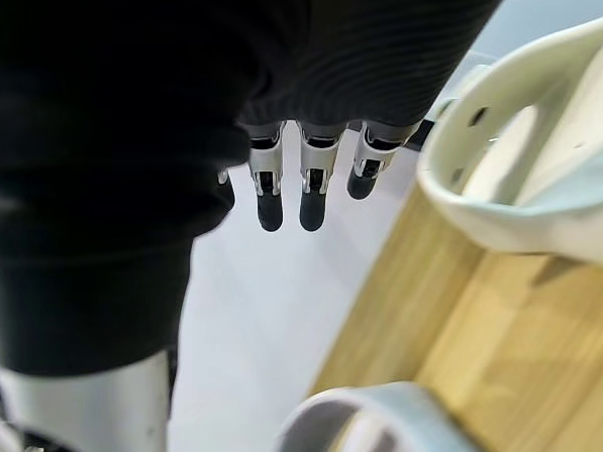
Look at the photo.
**I need the actual distance from the point at (531, 185) to the point at (208, 392), not the on-screen one. No need to be exact.**
Roughly 39 cm.

**I need the actual distance from the point at (413, 13) to the point at (600, 411), not the on-screen one. No need to be exact.**
Roughly 10 cm.

**I need the actual distance from the point at (506, 361) to the point at (67, 398), not the on-screen one. No need to be exact.**
Roughly 12 cm.

